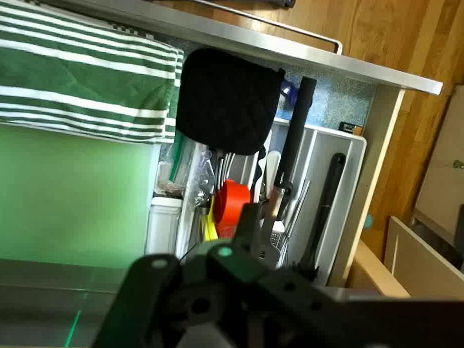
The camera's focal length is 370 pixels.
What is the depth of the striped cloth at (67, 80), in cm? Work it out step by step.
True size: about 18.1 cm
Endpoints: (60, 132), (78, 15)
Size in the image = sqrt((78 - 60)^2 + (132 - 15)^2) = 118 px
Distance from the camera = focal length * true size / size in the image = 370 * 18.1 / 118 = 56.8 cm
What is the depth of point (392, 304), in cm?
9.4
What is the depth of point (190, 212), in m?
0.729
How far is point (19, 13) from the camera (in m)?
0.517
